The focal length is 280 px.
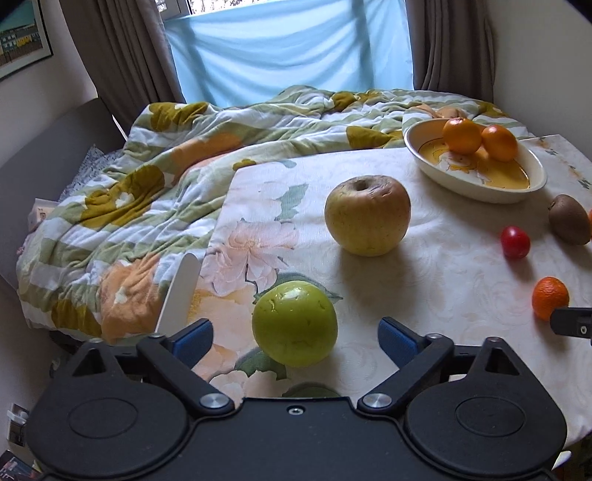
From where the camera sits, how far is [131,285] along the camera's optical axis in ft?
1.80

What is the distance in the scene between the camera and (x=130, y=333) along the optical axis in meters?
0.52

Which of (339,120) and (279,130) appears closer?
(279,130)

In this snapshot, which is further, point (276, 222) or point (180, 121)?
point (180, 121)

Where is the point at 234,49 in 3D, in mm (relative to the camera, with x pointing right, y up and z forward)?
(-332, 1127, 1145)

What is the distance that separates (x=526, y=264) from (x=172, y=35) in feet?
5.70

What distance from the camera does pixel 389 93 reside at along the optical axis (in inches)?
39.55

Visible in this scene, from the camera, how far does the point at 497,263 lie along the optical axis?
199 millimetres

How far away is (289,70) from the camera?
1249mm

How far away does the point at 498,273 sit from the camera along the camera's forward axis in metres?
0.19

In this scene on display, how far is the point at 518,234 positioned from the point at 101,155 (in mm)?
1501

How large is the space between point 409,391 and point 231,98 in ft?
5.42

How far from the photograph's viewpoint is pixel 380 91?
1044mm

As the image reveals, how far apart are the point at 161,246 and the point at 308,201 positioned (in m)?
0.46

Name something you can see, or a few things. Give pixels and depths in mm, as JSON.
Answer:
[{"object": "green apple", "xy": [295, 322], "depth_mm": 154}, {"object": "white slat", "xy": [181, 292], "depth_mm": 212}, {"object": "rumpled flowered quilt", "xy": [140, 192], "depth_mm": 788}, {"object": "flowered tablecloth", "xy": [425, 259], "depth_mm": 220}]

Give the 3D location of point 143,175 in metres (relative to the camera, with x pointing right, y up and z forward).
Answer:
(-0.502, 0.273, 0.781)

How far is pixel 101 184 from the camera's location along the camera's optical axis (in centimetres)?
76.3
